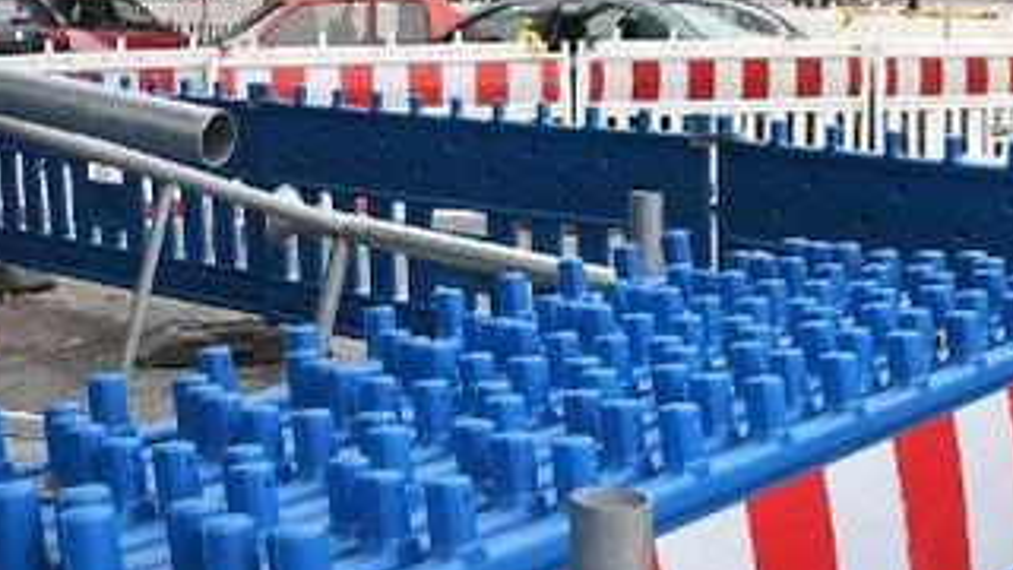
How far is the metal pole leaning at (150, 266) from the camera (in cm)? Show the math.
Opposite edges: (169, 183), (121, 369)
Physical span ≈ 37.2 cm
Span in the image = sqrt((169 - 121)^2 + (369 - 183)^2) = 192 px
Focal length ≈ 2480 px
Distance = focal length * physical span / span in the image = 2480 * 37.2 / 192 = 480.5 cm
